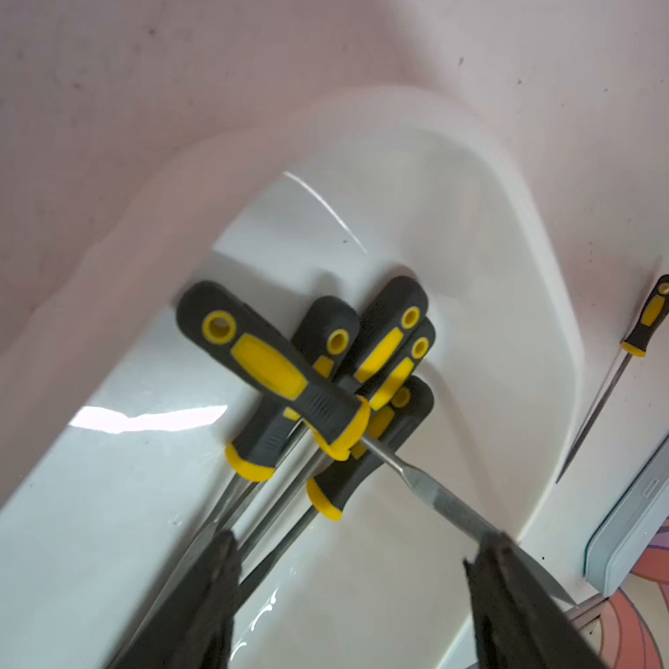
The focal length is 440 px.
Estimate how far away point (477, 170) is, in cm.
9.7
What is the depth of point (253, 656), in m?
0.18
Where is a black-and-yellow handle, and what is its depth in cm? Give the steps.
Location: (217, 320)
Edge pixels: (255, 388), (291, 344)
Size in the image = √((291 - 255)² + (388 - 344)²) = 57 px
True size ≈ 1.5 cm
Distance from the camera = focal length · true size / size in the image = 440 · 1.5 / 57 = 11.6 cm
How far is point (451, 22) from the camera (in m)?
0.15
